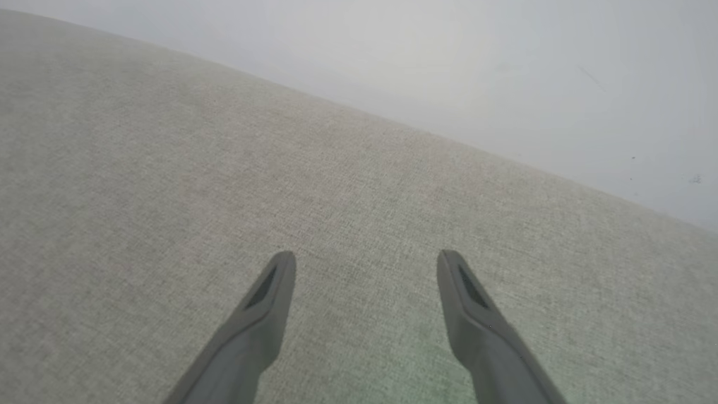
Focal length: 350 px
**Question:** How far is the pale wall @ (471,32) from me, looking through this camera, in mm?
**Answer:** It's 337 millimetres away.

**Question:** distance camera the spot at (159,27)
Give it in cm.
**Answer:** It's roughly 46.3 centimetres from the lens.

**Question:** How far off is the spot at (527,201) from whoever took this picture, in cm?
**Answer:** Somewhere near 20.7 centimetres.

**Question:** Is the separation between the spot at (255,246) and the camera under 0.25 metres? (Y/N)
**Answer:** Y

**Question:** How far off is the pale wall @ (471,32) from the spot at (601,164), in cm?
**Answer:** Around 20.5 centimetres, point to point.

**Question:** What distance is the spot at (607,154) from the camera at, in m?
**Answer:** The camera is 0.369 metres from the spot at (607,154).

